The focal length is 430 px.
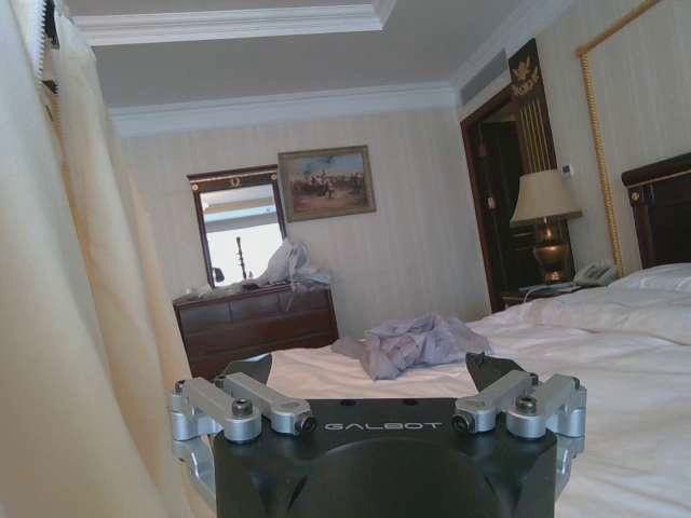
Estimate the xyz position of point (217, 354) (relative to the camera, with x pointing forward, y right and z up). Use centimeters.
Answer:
(306.4, -93.7, -64.6)

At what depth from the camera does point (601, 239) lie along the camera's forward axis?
261.3cm

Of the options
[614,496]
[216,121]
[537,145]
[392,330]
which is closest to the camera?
[614,496]

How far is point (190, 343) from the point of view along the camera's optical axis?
302.2cm

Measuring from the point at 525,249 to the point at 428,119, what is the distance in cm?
150.8

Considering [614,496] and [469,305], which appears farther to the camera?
[469,305]

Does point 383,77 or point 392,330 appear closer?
point 392,330

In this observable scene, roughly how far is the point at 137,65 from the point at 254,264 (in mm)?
1645

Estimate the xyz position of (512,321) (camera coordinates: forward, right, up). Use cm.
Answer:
(181.1, 70.3, -23.9)

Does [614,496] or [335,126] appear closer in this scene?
[614,496]

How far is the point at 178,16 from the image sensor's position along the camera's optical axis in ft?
8.425

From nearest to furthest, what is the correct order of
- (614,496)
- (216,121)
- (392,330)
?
(614,496)
(392,330)
(216,121)

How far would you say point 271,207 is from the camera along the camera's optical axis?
3.615m

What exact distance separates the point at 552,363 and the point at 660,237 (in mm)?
1601

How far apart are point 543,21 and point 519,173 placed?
1352mm

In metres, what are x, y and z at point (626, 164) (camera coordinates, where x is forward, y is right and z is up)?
(2.356, 1.559, 0.561)

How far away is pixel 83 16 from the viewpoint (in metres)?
2.445

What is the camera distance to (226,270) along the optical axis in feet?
11.492

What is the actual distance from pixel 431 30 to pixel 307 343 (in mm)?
2455

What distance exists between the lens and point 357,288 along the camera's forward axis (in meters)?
3.792

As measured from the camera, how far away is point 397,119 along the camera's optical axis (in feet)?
12.846

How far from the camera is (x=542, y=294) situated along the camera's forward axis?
2.456m

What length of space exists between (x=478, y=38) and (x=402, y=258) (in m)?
1.876
